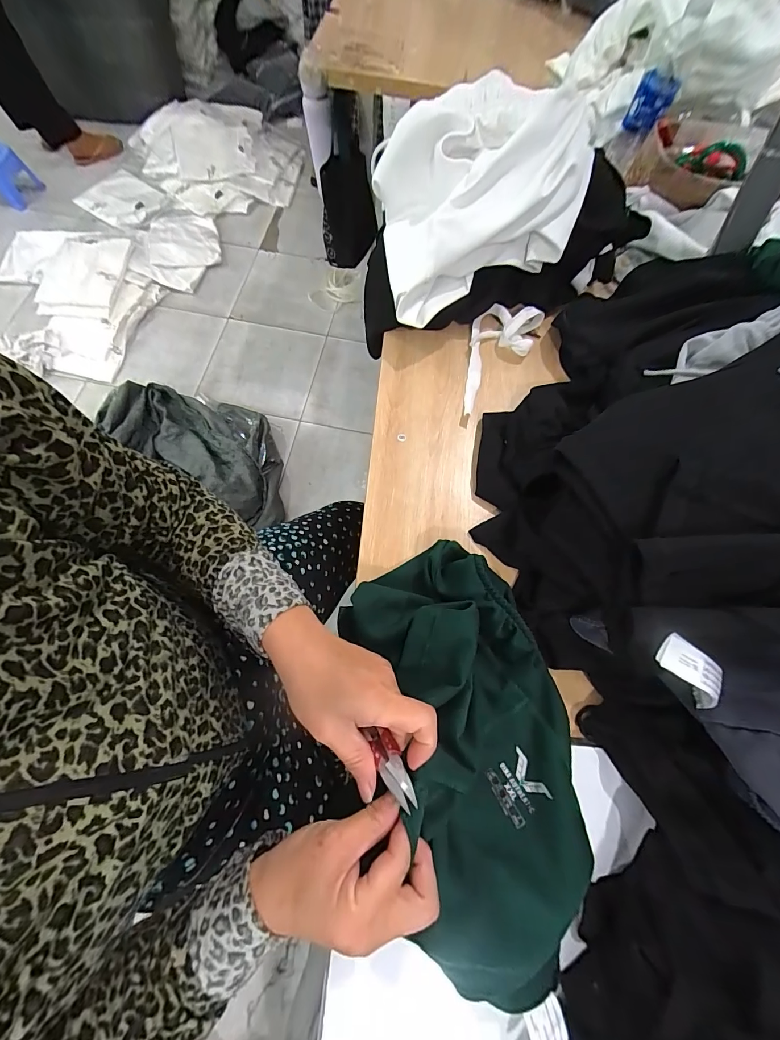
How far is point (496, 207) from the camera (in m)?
0.470
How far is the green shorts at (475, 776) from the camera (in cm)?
33.6
